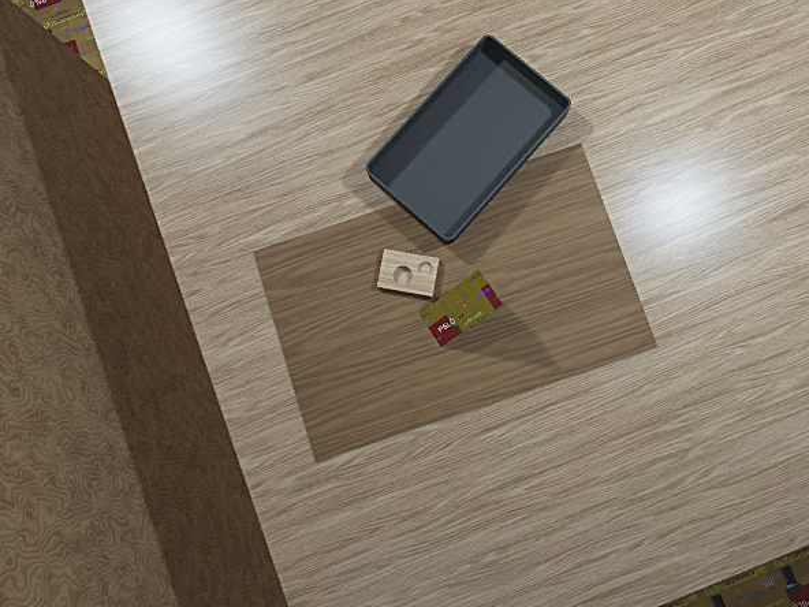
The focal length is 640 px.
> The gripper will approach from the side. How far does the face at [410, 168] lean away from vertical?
90°
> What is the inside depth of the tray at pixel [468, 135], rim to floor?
1.1 inches
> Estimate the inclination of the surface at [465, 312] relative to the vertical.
48°
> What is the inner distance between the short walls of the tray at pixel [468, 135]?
9.2 inches
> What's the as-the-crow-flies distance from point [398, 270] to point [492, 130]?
8.6 inches
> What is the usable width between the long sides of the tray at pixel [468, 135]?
5.5 inches
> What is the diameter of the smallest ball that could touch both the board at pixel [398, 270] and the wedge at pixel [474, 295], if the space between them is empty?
0.4 inches
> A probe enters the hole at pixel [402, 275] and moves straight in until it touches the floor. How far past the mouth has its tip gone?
0.3 inches
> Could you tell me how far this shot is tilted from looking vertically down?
7°
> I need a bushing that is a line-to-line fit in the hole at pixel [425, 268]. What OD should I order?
0.7 inches
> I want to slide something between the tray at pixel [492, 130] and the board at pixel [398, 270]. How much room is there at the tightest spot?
0.8 inches
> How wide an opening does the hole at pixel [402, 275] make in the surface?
1.0 inches
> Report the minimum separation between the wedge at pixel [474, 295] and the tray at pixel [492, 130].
2.1 inches
